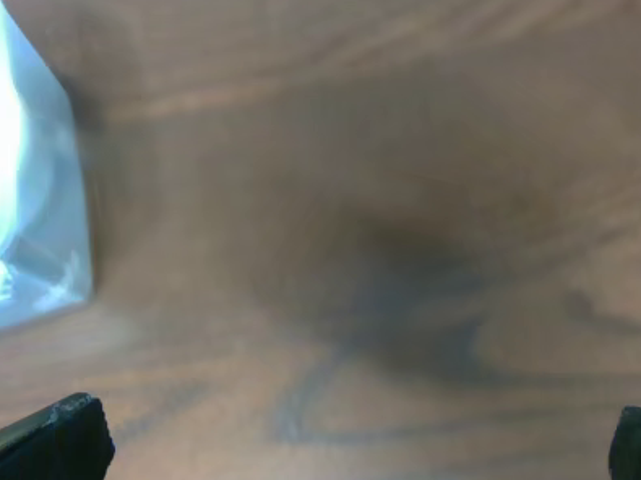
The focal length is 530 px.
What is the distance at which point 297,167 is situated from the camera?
33.5cm

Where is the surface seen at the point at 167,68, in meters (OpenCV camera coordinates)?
(-0.107, -0.121, 0.381)

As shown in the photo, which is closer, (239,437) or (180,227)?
(239,437)

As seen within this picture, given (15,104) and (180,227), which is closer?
(15,104)

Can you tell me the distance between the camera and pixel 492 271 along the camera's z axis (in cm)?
29.3

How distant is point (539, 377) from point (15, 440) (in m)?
0.253

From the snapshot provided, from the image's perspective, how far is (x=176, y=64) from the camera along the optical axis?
382 millimetres

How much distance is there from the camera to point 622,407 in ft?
0.841

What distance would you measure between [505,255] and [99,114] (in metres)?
0.285

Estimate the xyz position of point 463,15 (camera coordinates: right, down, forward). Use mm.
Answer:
(101, -158, 366)

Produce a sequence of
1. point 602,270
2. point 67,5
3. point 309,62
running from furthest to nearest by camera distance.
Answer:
1. point 67,5
2. point 309,62
3. point 602,270

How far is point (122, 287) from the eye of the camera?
0.319 m

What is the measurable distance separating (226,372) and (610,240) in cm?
22.9

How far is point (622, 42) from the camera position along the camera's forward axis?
13.44 inches

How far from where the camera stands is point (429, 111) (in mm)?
340

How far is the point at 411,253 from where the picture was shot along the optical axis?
304 mm

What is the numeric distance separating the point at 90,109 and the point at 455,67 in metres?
0.252

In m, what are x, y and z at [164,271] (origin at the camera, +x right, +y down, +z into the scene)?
(-0.092, 0.019, 0.320)

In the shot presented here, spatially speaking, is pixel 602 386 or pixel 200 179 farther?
pixel 200 179

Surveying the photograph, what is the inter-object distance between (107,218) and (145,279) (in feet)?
0.169

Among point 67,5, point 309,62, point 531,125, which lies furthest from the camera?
point 67,5

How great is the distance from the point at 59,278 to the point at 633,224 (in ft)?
1.057

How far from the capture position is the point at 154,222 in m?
0.333
